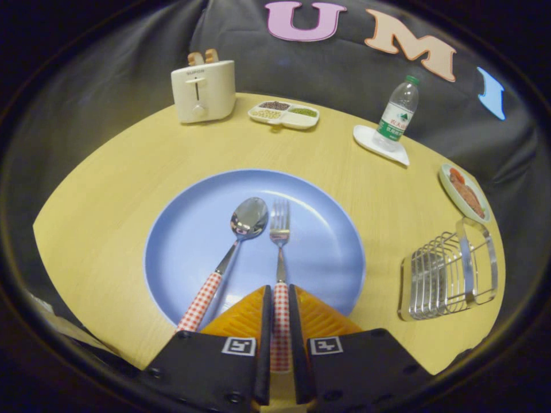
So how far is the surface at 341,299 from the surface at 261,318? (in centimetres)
9
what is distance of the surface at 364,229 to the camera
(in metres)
0.22
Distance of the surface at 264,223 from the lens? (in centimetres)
20
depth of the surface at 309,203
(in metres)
0.22
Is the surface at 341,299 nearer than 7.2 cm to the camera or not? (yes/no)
No.
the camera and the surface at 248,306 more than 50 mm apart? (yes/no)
Yes.
